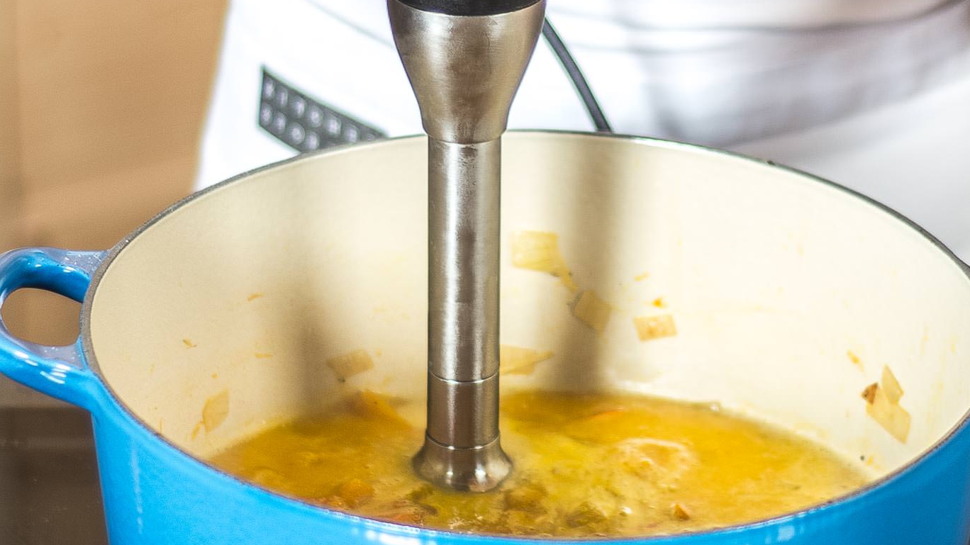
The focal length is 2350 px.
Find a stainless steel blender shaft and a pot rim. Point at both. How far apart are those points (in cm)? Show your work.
Stainless steel blender shaft: pixel (463, 227), depth ≈ 68.2 cm
Pot rim: pixel (559, 542), depth ≈ 57.0 cm
Gap in the image plane ≈ 8.3 cm
Depth gap = 68.2 - 57.0 = 11.2 cm
Distance = √(gap in the image plane² + depth gap²) = √(8.3² + 11.2²) = 13.9 cm
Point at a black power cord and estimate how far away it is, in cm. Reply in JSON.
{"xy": [576, 78], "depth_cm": 88.1}
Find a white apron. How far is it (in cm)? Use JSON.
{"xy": [859, 149], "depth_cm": 95.7}
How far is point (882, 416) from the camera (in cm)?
77.1
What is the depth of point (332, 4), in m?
0.926
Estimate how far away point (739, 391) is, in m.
0.822
